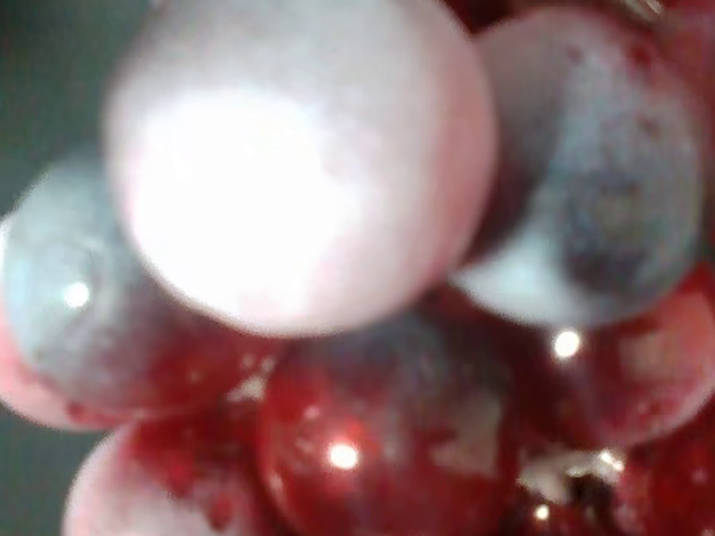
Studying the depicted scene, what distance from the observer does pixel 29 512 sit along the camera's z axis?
0.884ft

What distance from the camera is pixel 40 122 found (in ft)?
0.723

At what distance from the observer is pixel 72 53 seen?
21.2 centimetres

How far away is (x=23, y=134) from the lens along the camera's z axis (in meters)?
0.222

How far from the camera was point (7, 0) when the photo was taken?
20.9 cm

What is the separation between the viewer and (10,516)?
271 millimetres

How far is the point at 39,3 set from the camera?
20.8 centimetres

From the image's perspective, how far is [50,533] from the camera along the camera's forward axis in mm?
271
